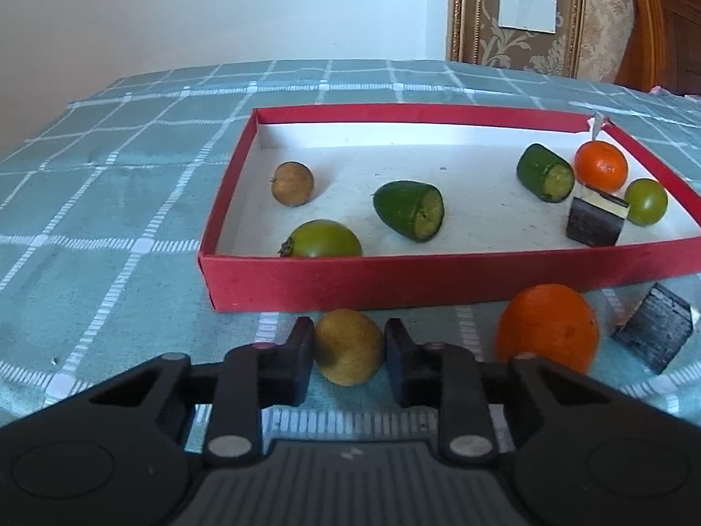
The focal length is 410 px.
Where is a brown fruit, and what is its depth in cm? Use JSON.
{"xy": [293, 184], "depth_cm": 23.7}
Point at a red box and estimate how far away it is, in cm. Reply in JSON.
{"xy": [462, 277], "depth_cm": 16.9}
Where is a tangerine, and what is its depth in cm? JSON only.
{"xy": [601, 164], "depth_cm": 26.0}
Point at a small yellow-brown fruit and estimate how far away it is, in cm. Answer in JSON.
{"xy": [349, 346], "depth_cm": 13.7}
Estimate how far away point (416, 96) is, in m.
0.454
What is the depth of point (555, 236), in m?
0.229
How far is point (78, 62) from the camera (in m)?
0.675
